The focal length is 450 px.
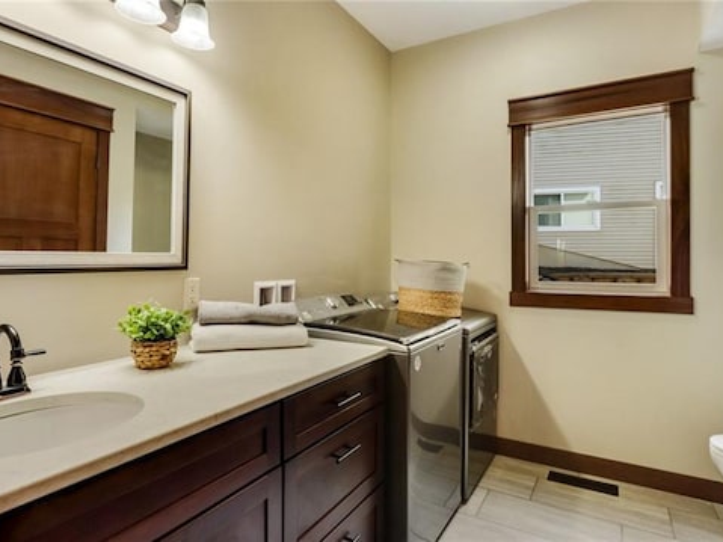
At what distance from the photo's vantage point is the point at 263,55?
2.06 meters

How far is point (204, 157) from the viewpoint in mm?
1764

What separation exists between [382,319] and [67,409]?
1389 mm

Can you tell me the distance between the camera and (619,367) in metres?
2.62

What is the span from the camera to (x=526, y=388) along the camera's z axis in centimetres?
282

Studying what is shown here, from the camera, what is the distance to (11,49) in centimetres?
115

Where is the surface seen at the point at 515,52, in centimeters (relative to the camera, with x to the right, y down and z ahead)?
(94, -135, 285)

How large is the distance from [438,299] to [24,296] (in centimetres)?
181

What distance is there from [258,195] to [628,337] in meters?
2.14

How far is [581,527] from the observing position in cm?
215

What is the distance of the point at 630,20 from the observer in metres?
2.58

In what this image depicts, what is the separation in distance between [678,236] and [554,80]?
111 centimetres

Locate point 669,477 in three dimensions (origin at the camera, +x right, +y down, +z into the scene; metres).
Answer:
(1.62, 1.09, 2.51)

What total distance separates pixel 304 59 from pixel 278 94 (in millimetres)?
326

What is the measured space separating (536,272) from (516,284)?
0.16 m

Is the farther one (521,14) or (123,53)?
(521,14)

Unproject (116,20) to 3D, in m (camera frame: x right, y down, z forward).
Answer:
(-0.81, -0.83, 1.42)

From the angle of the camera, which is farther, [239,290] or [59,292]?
[239,290]

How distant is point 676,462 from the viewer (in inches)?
98.6

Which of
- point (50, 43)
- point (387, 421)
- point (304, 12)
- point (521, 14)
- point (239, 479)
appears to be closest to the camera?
point (239, 479)

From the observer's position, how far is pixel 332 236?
2594 millimetres

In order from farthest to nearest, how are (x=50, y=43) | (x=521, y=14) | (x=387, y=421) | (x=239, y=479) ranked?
1. (x=521, y=14)
2. (x=387, y=421)
3. (x=50, y=43)
4. (x=239, y=479)

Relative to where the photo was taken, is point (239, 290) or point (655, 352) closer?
point (239, 290)
